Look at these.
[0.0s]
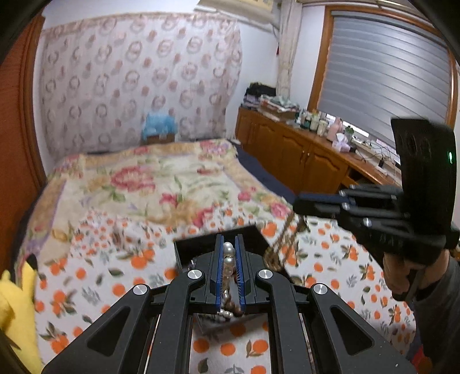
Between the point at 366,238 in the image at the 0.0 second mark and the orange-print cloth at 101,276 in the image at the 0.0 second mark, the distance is 0.33 meters.
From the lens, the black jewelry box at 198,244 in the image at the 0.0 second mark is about 0.25 meters away.
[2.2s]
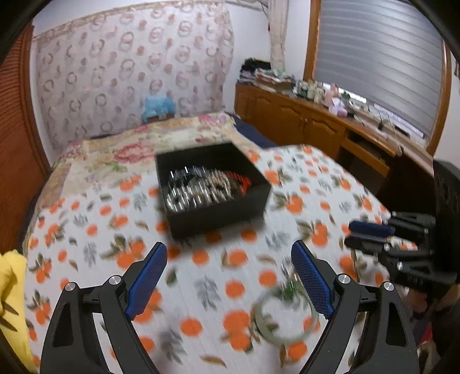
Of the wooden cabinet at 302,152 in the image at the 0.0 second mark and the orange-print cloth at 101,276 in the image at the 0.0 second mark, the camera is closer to the orange-print cloth.
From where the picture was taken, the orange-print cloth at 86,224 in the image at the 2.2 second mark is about 0.20 meters away.
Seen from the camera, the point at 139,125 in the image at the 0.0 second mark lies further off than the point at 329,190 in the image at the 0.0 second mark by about 0.39 meters.
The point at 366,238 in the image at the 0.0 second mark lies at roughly 0.09 meters from the camera.
